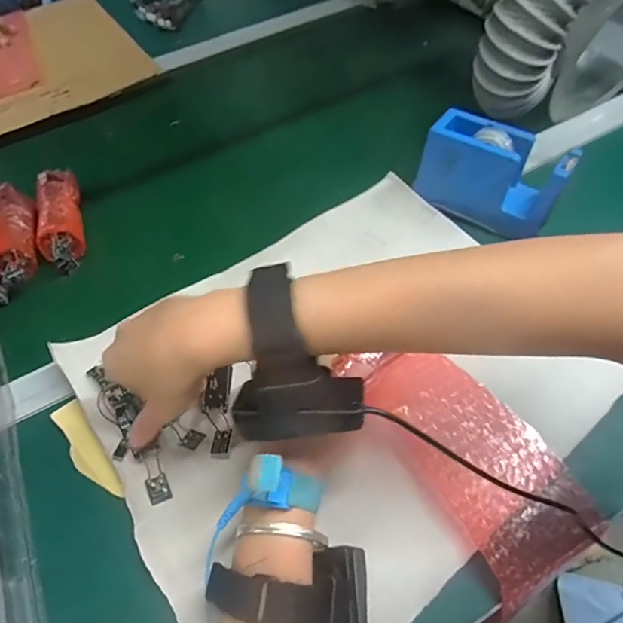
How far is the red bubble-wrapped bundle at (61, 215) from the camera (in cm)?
48.8
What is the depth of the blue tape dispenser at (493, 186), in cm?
45.6
